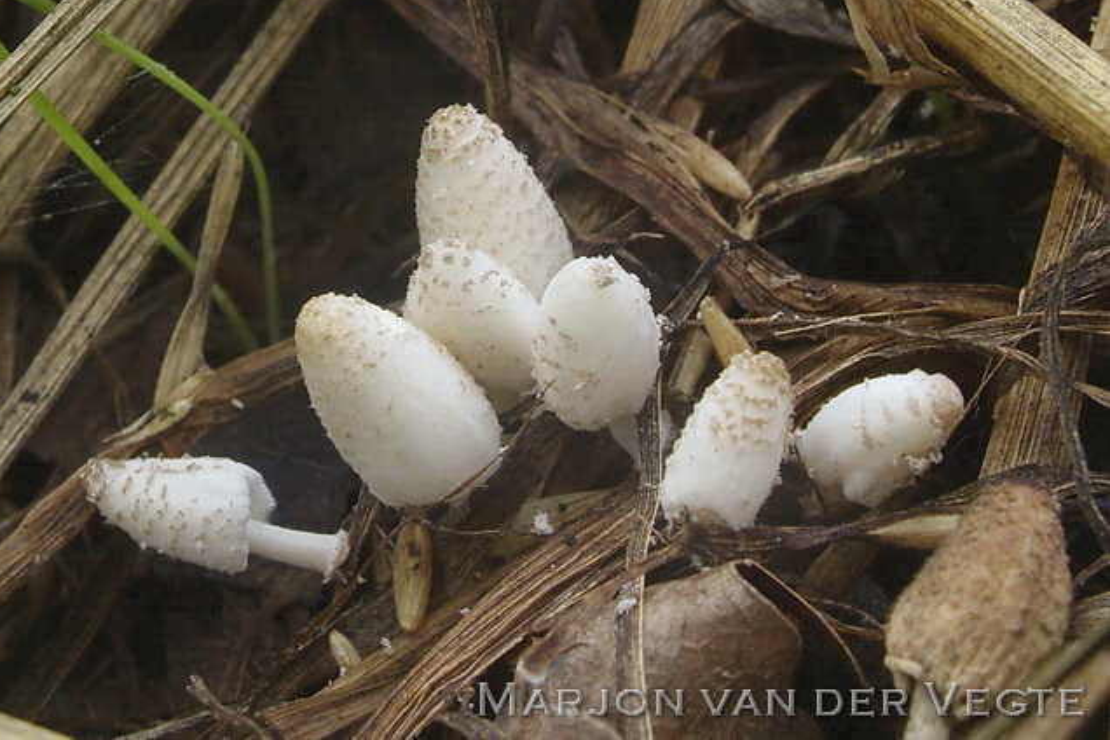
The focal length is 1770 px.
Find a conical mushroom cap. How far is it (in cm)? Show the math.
Pixel: (487, 198)
Edge pixels: (428, 121), (552, 274)
Span in the image = sqrt((552 - 428)^2 + (274 - 121)^2) = 197 px
True span ≈ 1.3 cm
Distance = focal length * true span / span in the image = 1770 * 1.3 / 197 = 11.7 cm
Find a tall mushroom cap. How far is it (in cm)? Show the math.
Pixel: (395, 400)
Edge pixels: (306, 304), (466, 480)
Span in the image = sqrt((466 - 306)^2 + (480 - 304)^2) = 238 px
True span ≈ 1.5 cm
Distance = focal length * true span / span in the image = 1770 * 1.5 / 238 = 11.2 cm
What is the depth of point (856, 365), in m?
0.11
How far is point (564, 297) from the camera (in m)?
0.11
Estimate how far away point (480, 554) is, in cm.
11.7
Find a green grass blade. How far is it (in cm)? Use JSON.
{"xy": [74, 135], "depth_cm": 12.6}
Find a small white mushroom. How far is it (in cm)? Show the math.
Pixel: (203, 512)
Edge pixels: (84, 477), (342, 554)
Span in the image = sqrt((342 - 84)^2 + (554 - 477)^2) = 269 px
True span ≈ 1.7 cm
Distance = focal length * true span / span in the image = 1770 * 1.7 / 269 = 11.2 cm
